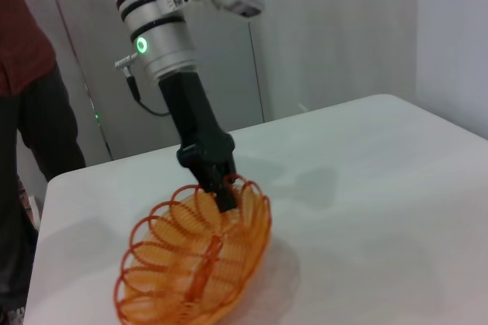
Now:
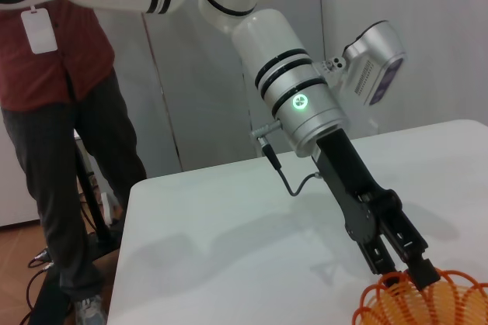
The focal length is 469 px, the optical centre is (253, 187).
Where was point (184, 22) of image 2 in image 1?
[104, 11]
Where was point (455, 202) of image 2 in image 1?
[375, 170]
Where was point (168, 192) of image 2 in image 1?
[89, 183]
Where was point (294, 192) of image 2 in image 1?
hidden
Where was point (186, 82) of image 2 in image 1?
[112, 74]
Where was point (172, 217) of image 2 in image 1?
[94, 208]
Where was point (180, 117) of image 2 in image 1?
[108, 111]
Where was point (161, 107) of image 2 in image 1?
[86, 102]
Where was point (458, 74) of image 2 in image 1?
[376, 52]
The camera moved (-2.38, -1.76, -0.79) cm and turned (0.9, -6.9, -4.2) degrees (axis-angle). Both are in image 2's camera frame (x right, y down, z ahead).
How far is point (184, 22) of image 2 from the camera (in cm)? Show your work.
Match in image 1: (104, 11)
Lens distortion: small
Corrected for the turn = (104, 11) rotated by (-0.9, 6.9, 4.2) degrees = (177, 16)
Shift in x = 177 − 184 = -7 px, too small to triangulate
Depth ≈ 196.4 cm
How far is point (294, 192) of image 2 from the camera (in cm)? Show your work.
Match in image 1: hidden, so can't triangulate
Depth ≈ 69.1 cm
